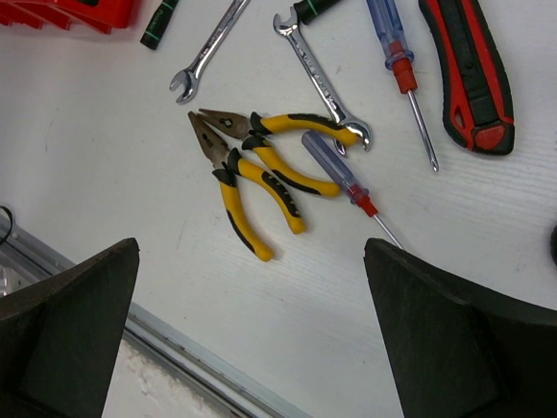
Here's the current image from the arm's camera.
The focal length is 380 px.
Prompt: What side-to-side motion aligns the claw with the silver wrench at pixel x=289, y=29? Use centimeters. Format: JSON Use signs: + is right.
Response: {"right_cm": 3.5}

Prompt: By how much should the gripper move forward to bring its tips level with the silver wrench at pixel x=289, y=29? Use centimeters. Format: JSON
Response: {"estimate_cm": 24.0}

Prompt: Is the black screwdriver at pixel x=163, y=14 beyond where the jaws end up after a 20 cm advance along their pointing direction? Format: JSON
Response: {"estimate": true}

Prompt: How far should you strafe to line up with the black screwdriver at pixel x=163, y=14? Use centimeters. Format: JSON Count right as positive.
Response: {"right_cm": -9.1}

